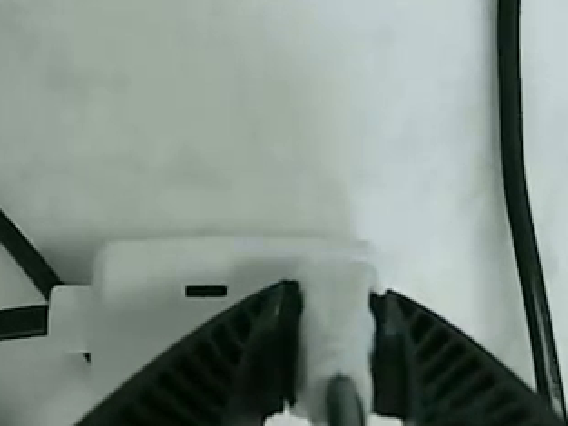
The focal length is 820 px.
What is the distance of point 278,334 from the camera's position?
0.120 metres

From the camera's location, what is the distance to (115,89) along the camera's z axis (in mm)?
156

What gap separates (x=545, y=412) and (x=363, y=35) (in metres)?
0.086

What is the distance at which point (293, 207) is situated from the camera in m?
0.156

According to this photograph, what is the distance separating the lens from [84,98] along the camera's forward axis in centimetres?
15.6

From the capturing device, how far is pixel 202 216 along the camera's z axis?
155 millimetres

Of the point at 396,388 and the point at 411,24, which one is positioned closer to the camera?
the point at 396,388

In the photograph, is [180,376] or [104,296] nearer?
[180,376]

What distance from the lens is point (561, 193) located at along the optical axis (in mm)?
158

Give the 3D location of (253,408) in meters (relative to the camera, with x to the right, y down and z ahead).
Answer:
(-0.004, 0.026, 0.112)

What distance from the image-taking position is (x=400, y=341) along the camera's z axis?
11.7cm

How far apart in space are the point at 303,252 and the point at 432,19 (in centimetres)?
5.5

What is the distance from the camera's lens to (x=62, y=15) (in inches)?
6.15

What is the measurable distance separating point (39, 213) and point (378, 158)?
6.3 centimetres

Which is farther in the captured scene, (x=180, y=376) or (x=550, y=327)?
(x=550, y=327)

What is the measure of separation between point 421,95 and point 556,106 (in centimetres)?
2.7

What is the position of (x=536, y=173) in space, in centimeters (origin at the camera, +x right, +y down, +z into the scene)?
(5.0, -0.8, 15.8)
